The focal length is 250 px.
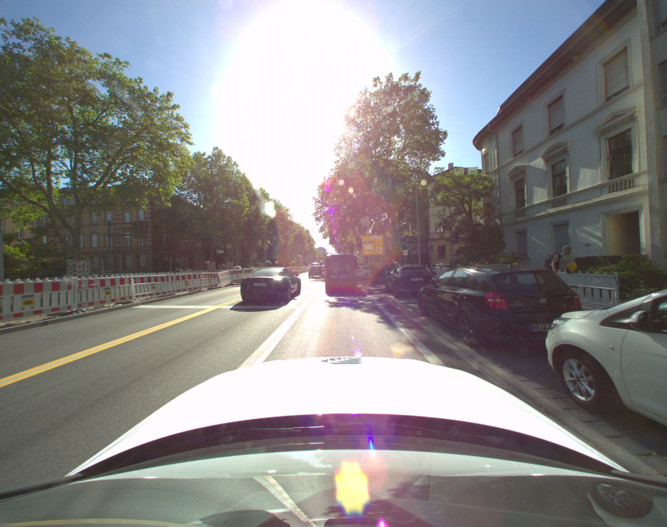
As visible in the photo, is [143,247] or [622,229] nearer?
[622,229]

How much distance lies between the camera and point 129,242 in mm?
39895

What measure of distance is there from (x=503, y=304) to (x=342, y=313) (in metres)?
4.63

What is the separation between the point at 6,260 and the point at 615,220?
40.2 meters

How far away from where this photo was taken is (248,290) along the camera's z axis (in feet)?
30.4

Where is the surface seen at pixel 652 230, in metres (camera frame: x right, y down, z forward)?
(12.46, -1.25, 9.89)

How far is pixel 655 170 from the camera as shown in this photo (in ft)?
32.1

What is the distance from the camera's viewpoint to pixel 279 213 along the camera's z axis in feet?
221

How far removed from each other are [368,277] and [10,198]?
88.7 ft

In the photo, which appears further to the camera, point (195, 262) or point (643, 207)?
point (195, 262)

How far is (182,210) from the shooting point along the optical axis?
3807cm

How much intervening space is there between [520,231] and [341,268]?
14127 millimetres

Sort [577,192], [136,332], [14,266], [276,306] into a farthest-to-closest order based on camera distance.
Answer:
[14,266]
[577,192]
[276,306]
[136,332]

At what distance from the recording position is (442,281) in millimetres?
5775

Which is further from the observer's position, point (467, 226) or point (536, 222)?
point (467, 226)

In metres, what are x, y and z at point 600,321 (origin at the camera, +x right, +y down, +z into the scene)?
(2.49, 0.55, 2.37)

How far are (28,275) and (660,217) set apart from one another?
134 ft

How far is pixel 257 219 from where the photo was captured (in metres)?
46.6

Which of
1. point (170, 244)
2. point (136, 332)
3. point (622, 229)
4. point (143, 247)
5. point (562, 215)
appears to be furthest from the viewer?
point (170, 244)

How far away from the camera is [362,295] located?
1220 centimetres

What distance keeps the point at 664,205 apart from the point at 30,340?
19.8 meters

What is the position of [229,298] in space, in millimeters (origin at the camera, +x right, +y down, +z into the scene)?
(-4830, 1619, 11080)

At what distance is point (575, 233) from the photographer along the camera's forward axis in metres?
14.2
